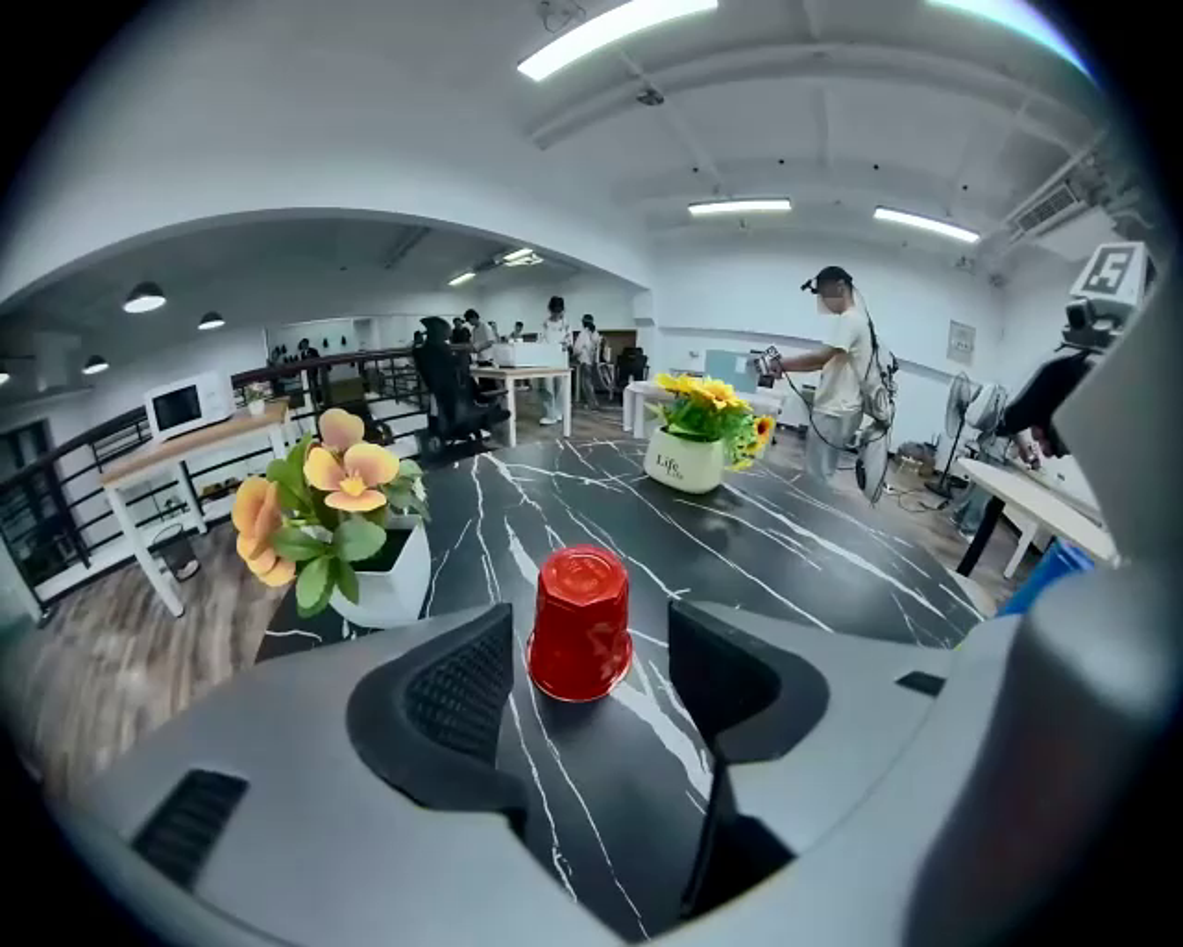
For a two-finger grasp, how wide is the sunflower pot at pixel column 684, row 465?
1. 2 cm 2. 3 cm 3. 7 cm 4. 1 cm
3.
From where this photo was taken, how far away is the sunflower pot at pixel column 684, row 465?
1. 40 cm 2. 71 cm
1.
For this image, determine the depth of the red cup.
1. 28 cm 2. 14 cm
2.
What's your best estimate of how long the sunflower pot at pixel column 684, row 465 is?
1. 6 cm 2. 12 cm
2.
